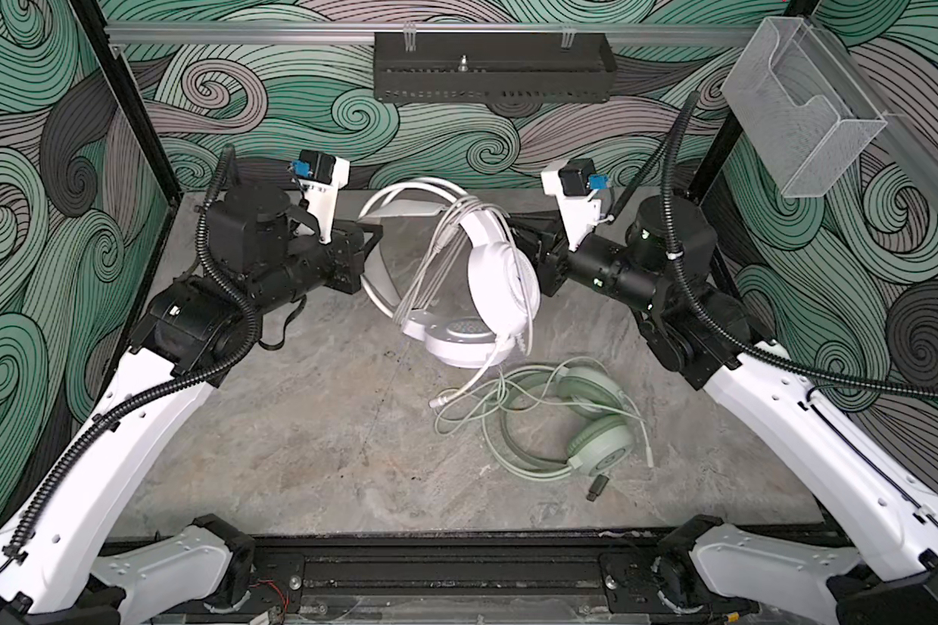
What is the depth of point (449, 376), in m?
0.96
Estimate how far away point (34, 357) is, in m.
0.83
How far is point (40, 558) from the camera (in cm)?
37.2
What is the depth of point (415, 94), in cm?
106.9
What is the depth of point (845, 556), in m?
0.49
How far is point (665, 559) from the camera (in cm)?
66.4
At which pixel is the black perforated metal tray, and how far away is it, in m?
(502, 71), 0.977 m
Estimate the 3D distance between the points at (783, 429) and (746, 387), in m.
0.04
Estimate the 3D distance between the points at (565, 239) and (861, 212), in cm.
58.7
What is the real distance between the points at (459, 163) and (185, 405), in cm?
90.1
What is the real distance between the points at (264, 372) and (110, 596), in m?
0.52
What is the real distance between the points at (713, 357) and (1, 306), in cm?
87.9
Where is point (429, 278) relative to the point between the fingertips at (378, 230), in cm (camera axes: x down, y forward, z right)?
5.2, -7.8, 5.9
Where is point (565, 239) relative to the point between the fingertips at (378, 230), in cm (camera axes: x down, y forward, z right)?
1.1, -8.2, 20.2
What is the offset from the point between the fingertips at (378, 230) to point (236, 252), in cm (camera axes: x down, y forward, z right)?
2.1, -20.2, -10.8
